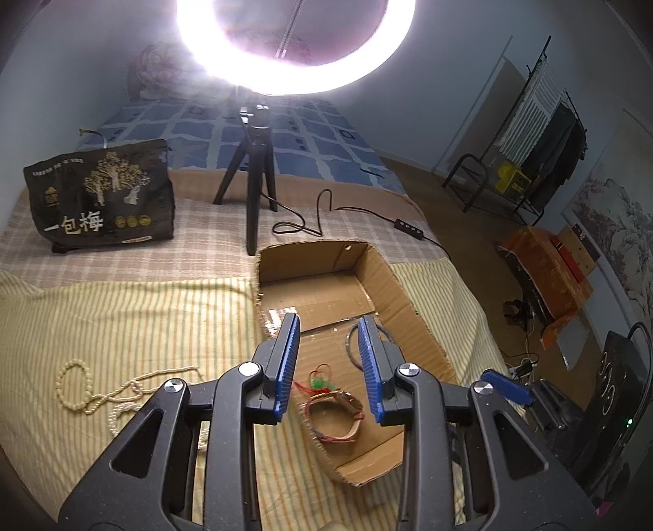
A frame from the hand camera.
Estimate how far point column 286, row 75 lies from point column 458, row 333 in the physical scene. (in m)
0.448 m
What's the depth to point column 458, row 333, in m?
0.371 m
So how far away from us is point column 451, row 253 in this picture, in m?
1.231 m
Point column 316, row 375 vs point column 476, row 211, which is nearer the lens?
Point column 316, row 375
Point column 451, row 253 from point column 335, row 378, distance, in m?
1.180 m
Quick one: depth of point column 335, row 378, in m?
0.261 m
